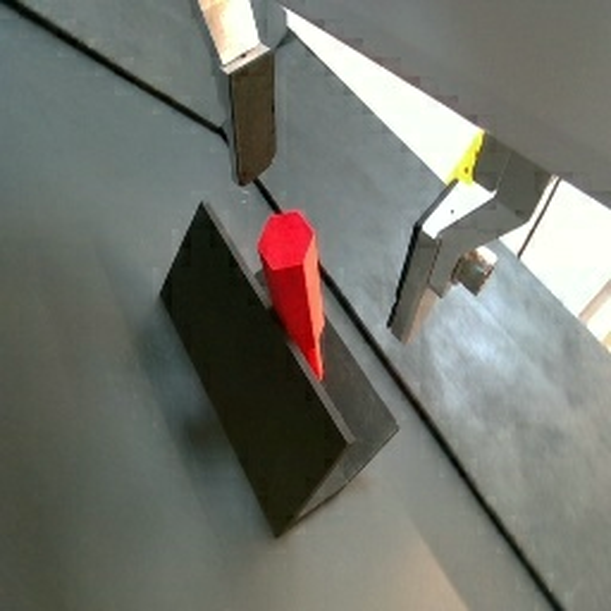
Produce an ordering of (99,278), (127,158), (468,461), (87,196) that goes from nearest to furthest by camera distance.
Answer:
(99,278), (87,196), (127,158), (468,461)

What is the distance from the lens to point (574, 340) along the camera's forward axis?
0.386 m

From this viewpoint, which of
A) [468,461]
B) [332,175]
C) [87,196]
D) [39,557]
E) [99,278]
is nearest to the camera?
[39,557]

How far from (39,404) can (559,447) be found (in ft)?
1.301

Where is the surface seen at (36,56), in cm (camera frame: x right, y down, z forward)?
(-21.0, -15.2, 29.8)

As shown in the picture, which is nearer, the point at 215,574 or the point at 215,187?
the point at 215,574

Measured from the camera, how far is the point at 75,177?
0.226 meters

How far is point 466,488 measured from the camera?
0.326 m

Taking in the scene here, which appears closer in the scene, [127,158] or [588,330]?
[127,158]

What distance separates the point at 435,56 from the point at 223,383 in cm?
14.3

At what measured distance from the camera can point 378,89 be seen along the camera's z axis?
62.9 centimetres

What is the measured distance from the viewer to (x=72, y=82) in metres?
0.311

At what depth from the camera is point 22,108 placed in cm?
23.6

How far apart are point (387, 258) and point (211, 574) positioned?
13.48 inches

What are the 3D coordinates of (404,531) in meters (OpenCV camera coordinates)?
(0.065, 0.102, 0.226)

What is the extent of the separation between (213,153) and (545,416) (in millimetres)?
412

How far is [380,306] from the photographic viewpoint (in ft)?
1.315

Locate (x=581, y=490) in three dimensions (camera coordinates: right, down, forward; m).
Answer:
(0.247, 0.120, 0.324)

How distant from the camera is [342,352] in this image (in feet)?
0.764

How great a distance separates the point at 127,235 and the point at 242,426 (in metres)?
0.121

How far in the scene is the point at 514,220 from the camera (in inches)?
3.45

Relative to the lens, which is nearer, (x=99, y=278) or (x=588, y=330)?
(x=99, y=278)

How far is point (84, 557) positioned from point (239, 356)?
8.4 centimetres
